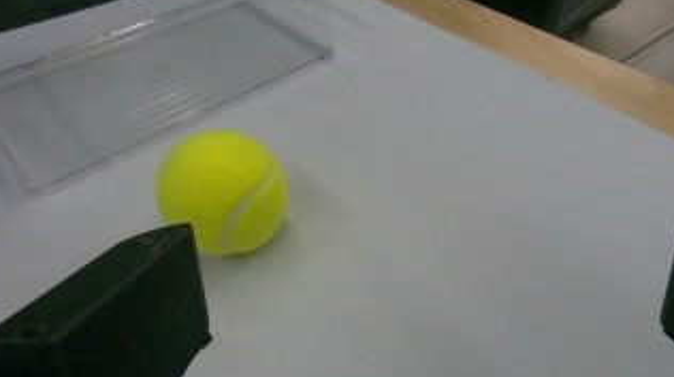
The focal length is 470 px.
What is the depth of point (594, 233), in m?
0.273
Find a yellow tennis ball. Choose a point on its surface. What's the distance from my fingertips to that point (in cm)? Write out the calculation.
Where the fingertips would meet: pixel (436, 273), depth ~ 11.2 cm
Yellow tennis ball: pixel (220, 177), depth ~ 22.4 cm
Ahead = object depth - fingertip depth = 22.4 - 11.2 = 11.2 cm
Right of the fingertips ~ -9.6 cm
Down from the fingertips ~ -4.0 cm
Straight-line distance = sqrt(ahead**2 + right**2 + down**2) = sqrt(11.2**2 + (-9.6)**2 + (-4.0)**2) = 15.3 cm
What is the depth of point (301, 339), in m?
0.232
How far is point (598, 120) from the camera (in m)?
0.343
